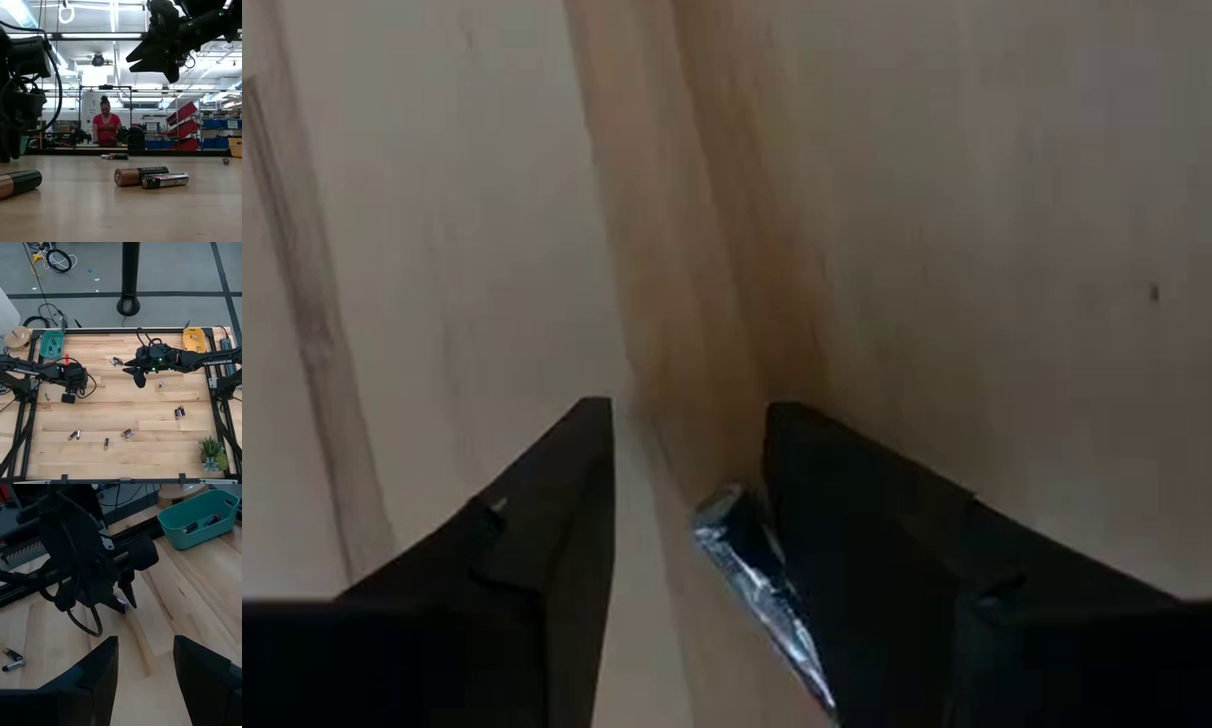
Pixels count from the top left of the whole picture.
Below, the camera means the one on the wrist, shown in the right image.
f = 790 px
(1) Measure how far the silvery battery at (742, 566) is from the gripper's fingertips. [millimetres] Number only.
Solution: 18
